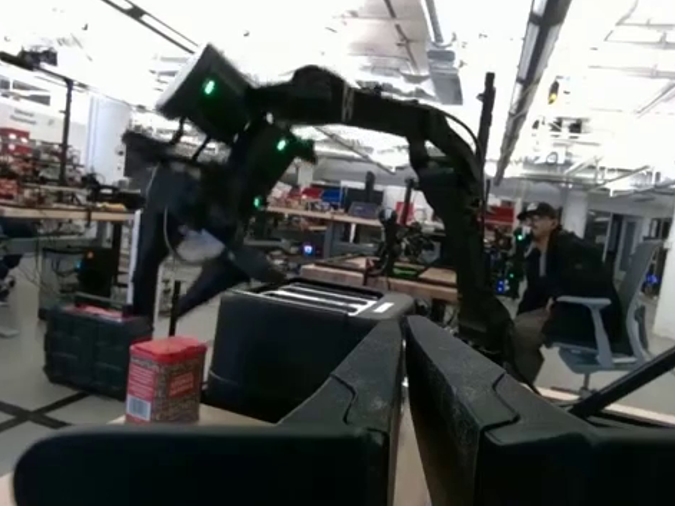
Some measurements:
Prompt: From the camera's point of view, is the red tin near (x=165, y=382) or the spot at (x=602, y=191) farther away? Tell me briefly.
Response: The farther one is the spot at (x=602, y=191).

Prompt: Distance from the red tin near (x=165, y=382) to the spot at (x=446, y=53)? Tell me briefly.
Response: My estimate is 4.39 meters.

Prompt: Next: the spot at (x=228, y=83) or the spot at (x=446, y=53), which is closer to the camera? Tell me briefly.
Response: The spot at (x=228, y=83) is closest.

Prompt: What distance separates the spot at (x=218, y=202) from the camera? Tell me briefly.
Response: 0.43 meters.

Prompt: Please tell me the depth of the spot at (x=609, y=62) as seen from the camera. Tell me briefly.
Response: I'd say 4.06 meters.

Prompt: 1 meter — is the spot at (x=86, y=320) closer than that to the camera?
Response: no

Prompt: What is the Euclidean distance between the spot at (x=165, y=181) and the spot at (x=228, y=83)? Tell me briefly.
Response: 0.10 meters or so.

